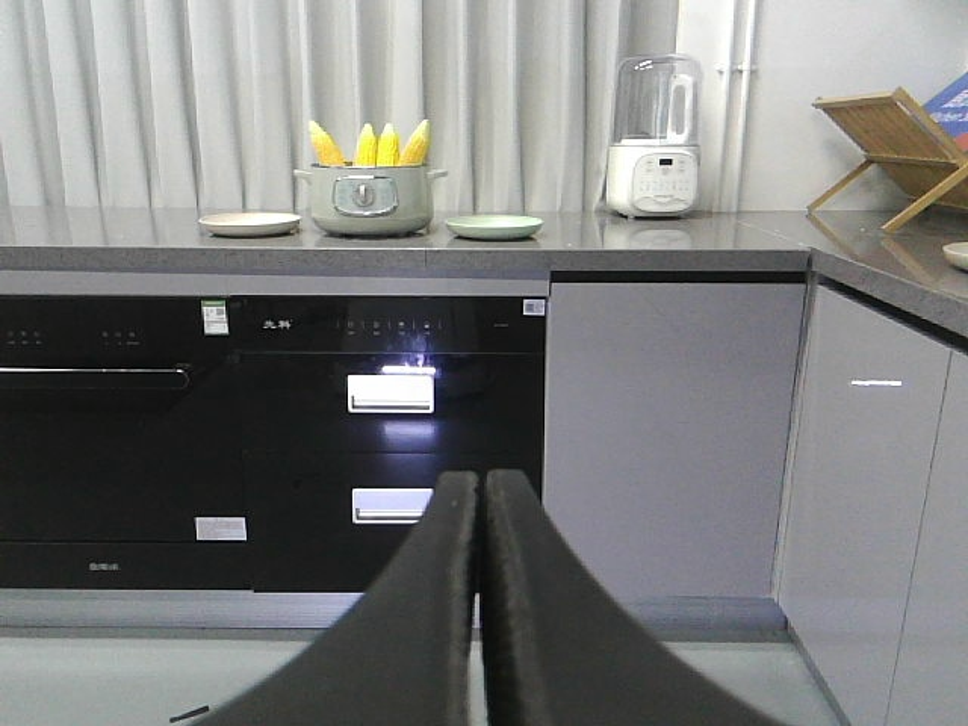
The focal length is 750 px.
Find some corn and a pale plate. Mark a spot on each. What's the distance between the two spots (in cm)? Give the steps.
Corn: at (415, 152), depth ≈ 147.3 cm
Pale plate: at (478, 226), depth ≈ 143.6 cm
Offset in the image plane ≈ 19.6 cm
Depth offset = 147.3 − 143.6 = 3.7 cm
Distance = √(offset in the image plane² + depth offset²) = √(19.6² + 3.7²) = 19.9 cm
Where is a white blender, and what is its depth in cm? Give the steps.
Position in the image: (654, 152)
Edge pixels: (652, 215), (654, 57)
Span in pixels = √((654 − 652)² + (215 − 57)²) = 158 px
Actual span ≈ 36.0 cm
Distance = focal length × actual span / span in pixels = 750 × 36.0 / 158 = 170.9 cm
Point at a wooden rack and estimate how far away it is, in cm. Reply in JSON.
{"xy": [896, 135], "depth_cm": 156.6}
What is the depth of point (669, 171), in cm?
170.6
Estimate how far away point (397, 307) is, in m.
1.38
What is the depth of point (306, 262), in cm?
134.4
